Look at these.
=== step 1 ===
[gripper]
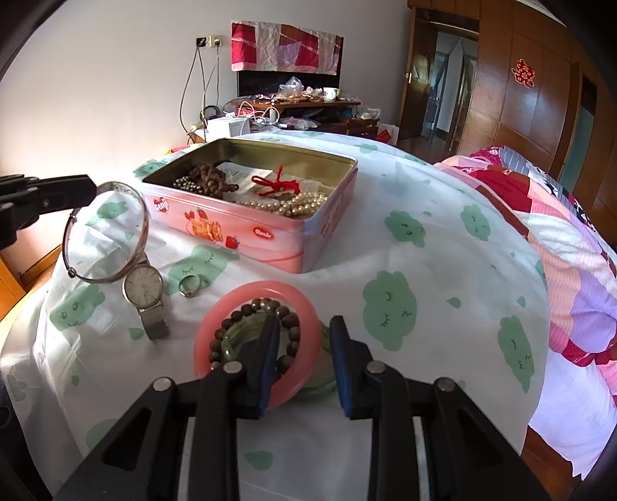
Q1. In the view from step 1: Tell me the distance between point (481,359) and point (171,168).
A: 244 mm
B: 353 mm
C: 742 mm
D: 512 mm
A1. B

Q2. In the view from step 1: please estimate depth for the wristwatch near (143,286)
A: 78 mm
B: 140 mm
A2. B

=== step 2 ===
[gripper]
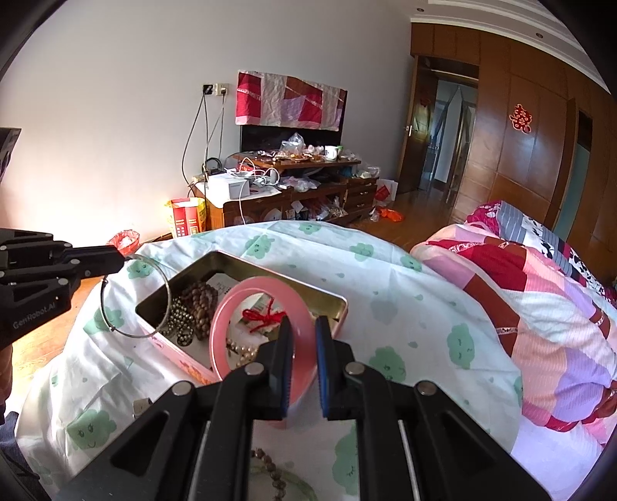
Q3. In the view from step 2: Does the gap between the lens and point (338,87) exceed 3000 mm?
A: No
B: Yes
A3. A

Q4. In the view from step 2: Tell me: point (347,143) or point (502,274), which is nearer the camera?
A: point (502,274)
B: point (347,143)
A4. A

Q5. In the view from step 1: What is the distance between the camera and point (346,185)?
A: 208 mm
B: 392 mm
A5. A

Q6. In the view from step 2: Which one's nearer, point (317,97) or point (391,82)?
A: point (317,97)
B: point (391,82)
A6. A

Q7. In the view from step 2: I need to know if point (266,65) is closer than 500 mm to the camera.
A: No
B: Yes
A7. A

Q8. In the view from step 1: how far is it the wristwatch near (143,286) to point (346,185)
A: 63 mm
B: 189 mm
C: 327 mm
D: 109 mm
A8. B

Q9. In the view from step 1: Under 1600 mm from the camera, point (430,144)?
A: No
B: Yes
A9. A

